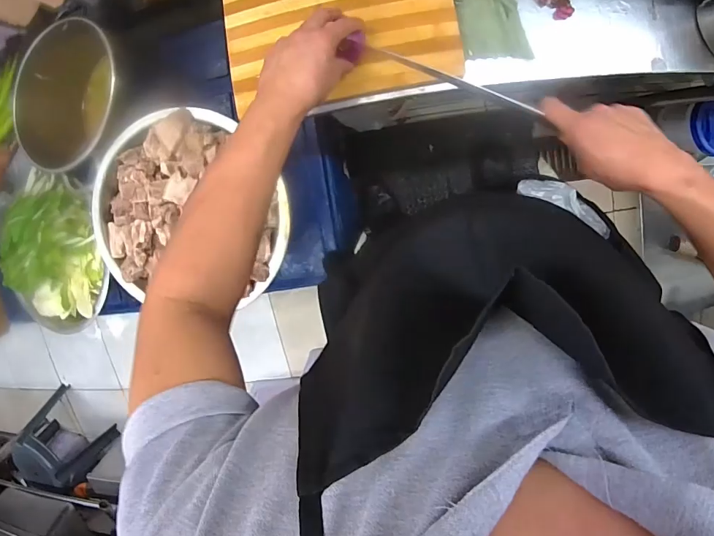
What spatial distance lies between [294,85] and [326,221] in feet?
1.517

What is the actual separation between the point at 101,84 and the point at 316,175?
519mm

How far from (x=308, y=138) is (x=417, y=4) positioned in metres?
0.407

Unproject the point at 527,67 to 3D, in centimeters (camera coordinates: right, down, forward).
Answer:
(21.6, -26.2, 51.2)

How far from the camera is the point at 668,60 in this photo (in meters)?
0.487

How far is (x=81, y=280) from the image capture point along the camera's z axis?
0.852 meters

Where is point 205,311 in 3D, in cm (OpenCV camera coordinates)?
(-11.2, 3.3, 31.6)

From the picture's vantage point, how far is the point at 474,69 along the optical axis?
0.515 m

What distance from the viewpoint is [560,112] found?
0.381 m

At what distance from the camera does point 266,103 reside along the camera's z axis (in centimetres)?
41.4

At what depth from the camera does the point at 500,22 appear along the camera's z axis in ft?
1.639

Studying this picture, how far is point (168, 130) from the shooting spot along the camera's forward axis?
0.639 m

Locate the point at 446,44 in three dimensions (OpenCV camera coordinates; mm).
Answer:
(103, -275, 497)

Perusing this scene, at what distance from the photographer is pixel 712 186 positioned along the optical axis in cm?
28.4

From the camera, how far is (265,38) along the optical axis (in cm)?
52.4
